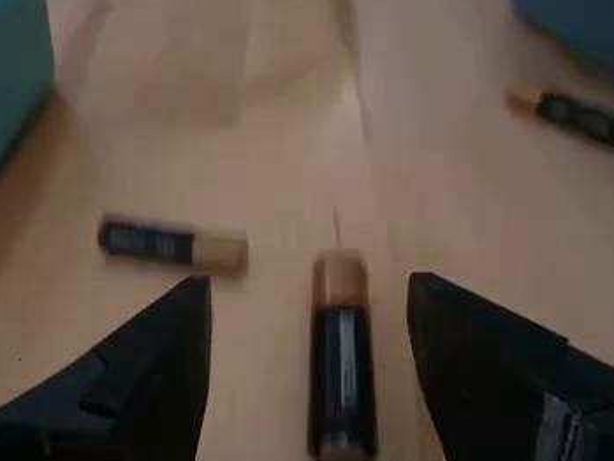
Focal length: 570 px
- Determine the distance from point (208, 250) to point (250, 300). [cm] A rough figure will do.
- 2 cm
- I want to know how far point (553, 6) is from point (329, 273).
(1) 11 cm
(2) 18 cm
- 2
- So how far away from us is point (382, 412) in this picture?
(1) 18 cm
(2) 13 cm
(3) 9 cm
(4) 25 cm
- 2
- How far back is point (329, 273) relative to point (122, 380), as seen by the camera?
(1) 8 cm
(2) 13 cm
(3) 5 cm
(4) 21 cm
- 1
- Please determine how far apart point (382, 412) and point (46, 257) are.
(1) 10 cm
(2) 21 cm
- 1
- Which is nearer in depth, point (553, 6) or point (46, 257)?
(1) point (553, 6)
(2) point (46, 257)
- 2
